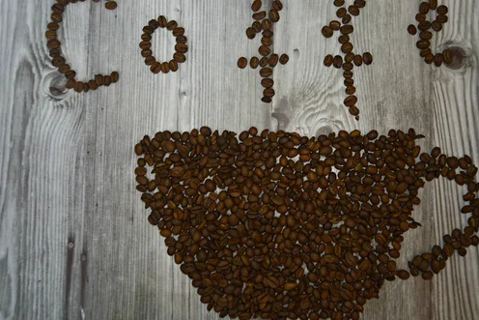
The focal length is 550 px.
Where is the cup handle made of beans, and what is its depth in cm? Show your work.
Position in the image: (457, 235)
Edge pixels: (430, 278), (468, 157)
Apparent span = sqrt((468 - 430)**2 + (278 - 157)**2) = 127 px
Physical span ~ 10.9 cm
Depth = focal length * physical span / apparent span = 550 * 10.9 / 127 = 47.2 cm
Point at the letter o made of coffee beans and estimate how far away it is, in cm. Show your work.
Position in the image: (178, 47)
Edge pixels: (161, 15), (165, 72)
Apparent span = sqrt((165 - 161)**2 + (72 - 15)**2) = 57 px
Physical span ~ 4.9 cm
Depth = focal length * physical span / apparent span = 550 * 4.9 / 57 = 47.3 cm
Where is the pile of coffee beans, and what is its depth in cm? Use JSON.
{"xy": [295, 217], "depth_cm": 46.6}
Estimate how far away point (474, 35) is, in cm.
48.9
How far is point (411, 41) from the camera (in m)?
0.486
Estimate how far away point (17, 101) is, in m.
0.481
